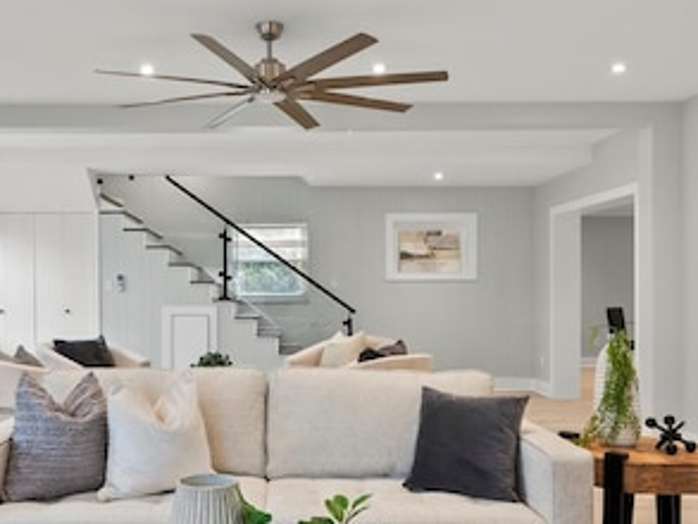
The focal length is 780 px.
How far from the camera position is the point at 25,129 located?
5964mm

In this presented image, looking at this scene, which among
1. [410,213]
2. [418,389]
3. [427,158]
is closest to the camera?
[418,389]

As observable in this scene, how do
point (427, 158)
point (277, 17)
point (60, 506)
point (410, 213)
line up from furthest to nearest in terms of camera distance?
point (410, 213), point (427, 158), point (277, 17), point (60, 506)

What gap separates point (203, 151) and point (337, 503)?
20.8 feet

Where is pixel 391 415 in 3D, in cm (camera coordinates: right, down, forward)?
(17, 63, 317)

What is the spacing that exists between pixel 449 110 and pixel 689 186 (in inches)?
73.9

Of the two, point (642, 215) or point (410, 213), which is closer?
point (642, 215)

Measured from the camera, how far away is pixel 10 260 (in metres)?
8.20

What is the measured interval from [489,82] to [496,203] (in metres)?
4.45

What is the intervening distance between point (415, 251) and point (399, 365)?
524 centimetres

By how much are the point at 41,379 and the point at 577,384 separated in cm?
730

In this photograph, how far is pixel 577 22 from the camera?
437 centimetres

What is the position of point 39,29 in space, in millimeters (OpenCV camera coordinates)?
(-1710, -1280, 4180)

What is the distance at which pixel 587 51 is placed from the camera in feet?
16.0

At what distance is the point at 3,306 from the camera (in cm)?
814

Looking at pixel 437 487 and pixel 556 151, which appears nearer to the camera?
pixel 437 487

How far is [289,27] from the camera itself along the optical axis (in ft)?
14.0

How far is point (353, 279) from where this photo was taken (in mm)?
9686

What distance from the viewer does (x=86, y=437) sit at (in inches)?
108

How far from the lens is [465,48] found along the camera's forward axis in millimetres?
4751

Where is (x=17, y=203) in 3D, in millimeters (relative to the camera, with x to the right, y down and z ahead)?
(-3582, -633, 8105)

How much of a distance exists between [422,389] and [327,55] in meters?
1.59
